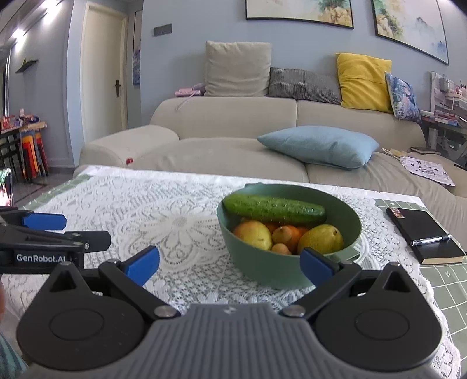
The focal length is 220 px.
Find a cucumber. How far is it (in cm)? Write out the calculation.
Pixel: (255, 207)
Opposite edges: (272, 222), (276, 197)
Apparent span = √((276 - 272)² + (222 - 197)²) = 25 px
Physical span ≈ 3.6 cm
Distance from the camera = focal length × physical span / apparent span = 220 × 3.6 / 25 = 31.7 cm
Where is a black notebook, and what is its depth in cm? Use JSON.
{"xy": [417, 226], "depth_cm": 34.5}
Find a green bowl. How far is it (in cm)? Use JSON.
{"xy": [274, 270], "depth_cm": 21.4}
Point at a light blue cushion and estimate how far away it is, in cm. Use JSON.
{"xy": [321, 145], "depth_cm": 72.9}
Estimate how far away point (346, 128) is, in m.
1.16
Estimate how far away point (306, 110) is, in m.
1.22
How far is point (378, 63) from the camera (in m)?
1.02
